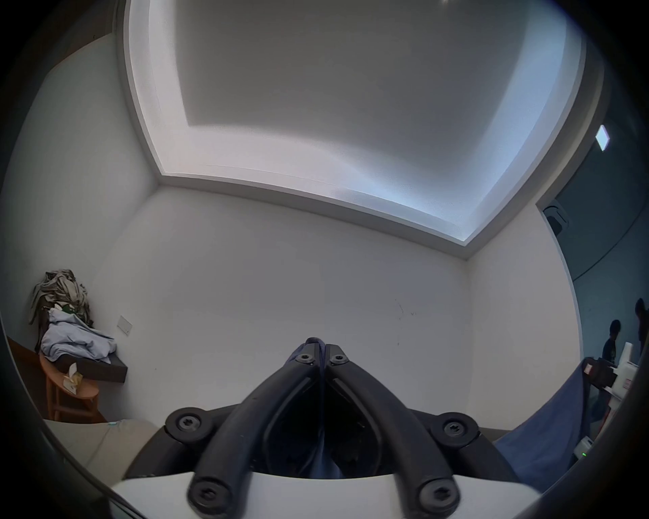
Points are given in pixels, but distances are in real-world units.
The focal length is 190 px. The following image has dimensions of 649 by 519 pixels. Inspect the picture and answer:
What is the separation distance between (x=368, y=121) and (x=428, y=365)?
1610 mm

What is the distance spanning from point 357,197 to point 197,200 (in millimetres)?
1443

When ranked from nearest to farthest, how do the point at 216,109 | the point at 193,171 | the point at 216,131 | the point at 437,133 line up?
the point at 437,133
the point at 216,109
the point at 216,131
the point at 193,171

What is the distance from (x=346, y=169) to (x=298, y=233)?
24.50 inches

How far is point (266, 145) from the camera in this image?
132.7 centimetres

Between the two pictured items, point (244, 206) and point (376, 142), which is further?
point (244, 206)

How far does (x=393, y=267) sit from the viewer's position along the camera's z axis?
4.346ft

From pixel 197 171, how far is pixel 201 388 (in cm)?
186.3

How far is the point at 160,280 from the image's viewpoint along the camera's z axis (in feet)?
3.470

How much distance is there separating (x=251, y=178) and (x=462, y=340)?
211.0cm

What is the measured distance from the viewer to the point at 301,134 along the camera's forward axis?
120.9 centimetres

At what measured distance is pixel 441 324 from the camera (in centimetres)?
112.9

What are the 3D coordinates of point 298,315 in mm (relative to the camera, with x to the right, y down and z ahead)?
(-153, 318, 1089)

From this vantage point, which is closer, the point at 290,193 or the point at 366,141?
the point at 366,141

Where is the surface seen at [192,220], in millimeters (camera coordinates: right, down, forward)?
(-1111, -342, 1350)

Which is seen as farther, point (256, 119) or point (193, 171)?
point (193, 171)

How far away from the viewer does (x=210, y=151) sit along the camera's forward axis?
1422mm

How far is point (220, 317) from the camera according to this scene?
3.329ft

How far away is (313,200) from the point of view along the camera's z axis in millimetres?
1398

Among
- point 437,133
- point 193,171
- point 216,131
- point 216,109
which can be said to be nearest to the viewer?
point 437,133

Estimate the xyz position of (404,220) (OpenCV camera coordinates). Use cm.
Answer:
(61.7, -31.4, 138.5)

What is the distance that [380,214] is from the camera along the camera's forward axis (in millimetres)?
1382

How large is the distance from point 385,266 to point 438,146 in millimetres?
936
